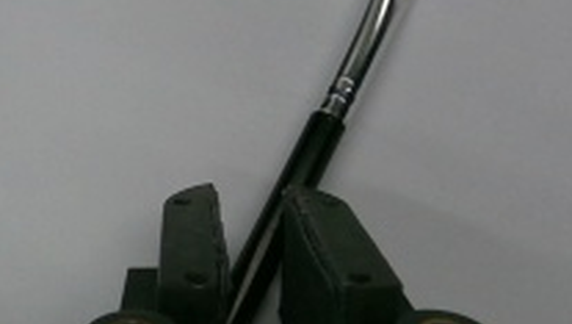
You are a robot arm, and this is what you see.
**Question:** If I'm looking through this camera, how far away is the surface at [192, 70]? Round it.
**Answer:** Close to 13 cm.

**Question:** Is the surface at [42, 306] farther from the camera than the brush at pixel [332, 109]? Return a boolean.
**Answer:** False

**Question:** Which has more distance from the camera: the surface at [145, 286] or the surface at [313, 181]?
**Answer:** It's the surface at [313, 181].

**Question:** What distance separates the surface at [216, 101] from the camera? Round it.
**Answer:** About 13 cm.

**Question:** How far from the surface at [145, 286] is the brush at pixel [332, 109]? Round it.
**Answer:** Close to 6 cm.

